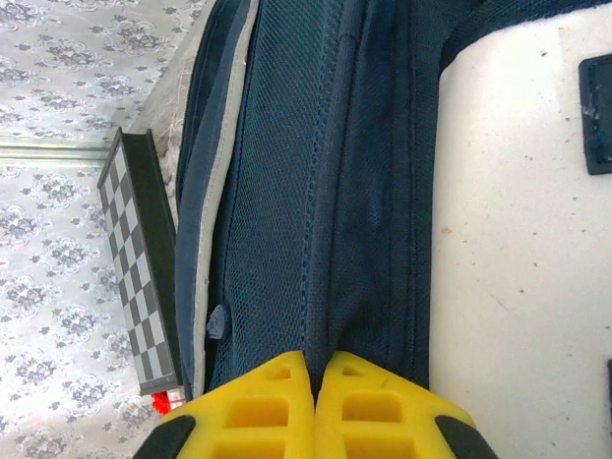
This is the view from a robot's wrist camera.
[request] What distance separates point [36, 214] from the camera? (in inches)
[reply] Approximately 25 inches.
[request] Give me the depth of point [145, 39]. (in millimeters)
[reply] Approximately 468 millimeters.
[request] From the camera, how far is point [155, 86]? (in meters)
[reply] Approximately 0.56 meters.
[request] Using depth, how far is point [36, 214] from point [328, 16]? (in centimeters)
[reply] Approximately 71 centimeters.
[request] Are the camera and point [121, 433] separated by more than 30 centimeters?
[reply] Yep.
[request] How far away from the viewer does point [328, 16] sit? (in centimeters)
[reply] Approximately 9 centimeters.
